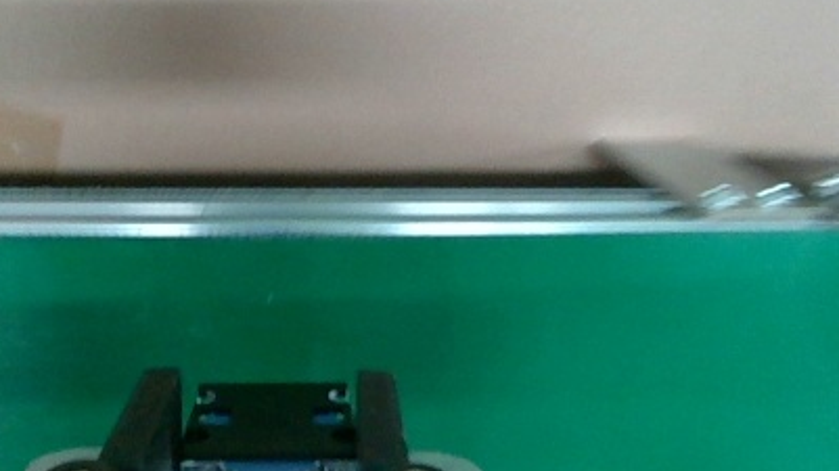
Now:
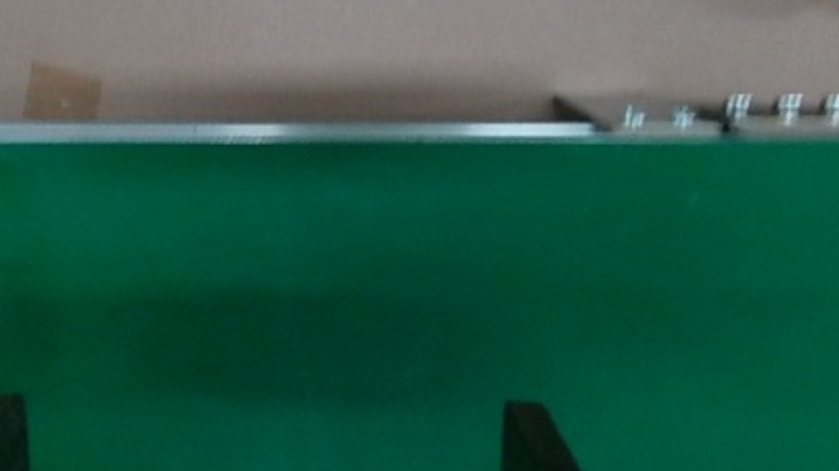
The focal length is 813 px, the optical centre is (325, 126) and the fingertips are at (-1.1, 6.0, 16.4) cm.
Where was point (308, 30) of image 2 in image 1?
[316, 65]
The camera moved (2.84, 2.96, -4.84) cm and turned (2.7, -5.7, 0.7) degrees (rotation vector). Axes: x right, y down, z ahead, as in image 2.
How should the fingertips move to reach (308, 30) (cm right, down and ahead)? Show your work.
Match in image 1: (316, 65)
Lens distortion: small
Without the rotation = (316, 65) rotated by (-2.7, 5.7, -0.7) degrees = (396, 103)
Shift in x = 396 − 308 = 88 px
Pixels from centre = 396 − 325 = 71 px
Depth = (focal length × move right − pixels from centre × move ahead) ÷ shift = (813 × 2.84 − 71 × (-4.84)) ÷ 88 = (2308.92 − (-343.64)) ÷ 88 = 2652.56 ÷ 88 = 30.1 cm
Right of the camera = (x − centre x) × depth ÷ focal length = (308 − 325) × 30.1 ÷ 813 = -0.6 cm
Down from the camera = (y − centre y) × depth ÷ focal length = (30 − 126) × 30.1 ÷ 813 = -3.6 cm
Offset = (right, down, depth) − fingertips = (-0.6, -3.6, 30.1) − (-1.1, 6.0, 16.4) = (0.5, -9.6, 13.7) cm
Between the fingers? no
